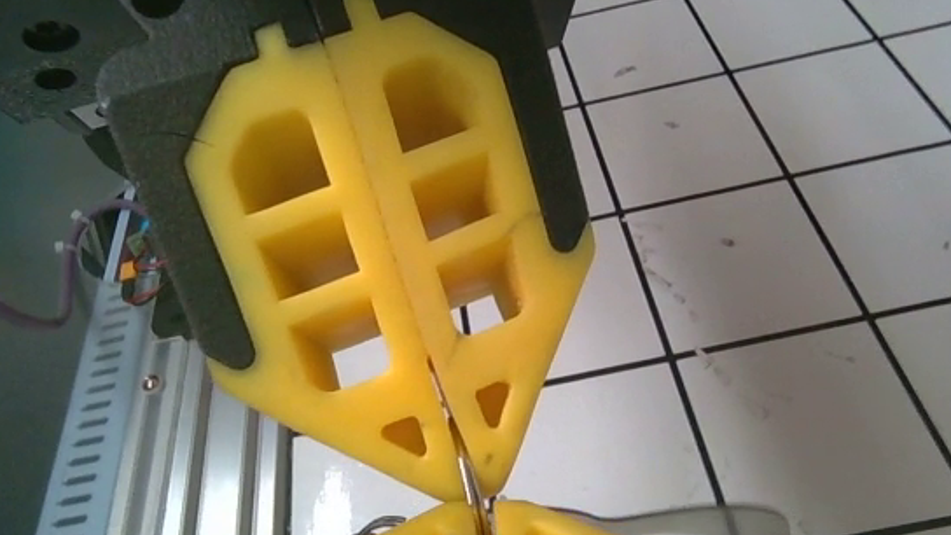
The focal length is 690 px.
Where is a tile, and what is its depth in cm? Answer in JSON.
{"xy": [740, 268], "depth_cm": 37.1}
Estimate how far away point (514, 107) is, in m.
0.085
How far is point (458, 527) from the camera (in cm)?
8.1
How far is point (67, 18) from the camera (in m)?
0.090
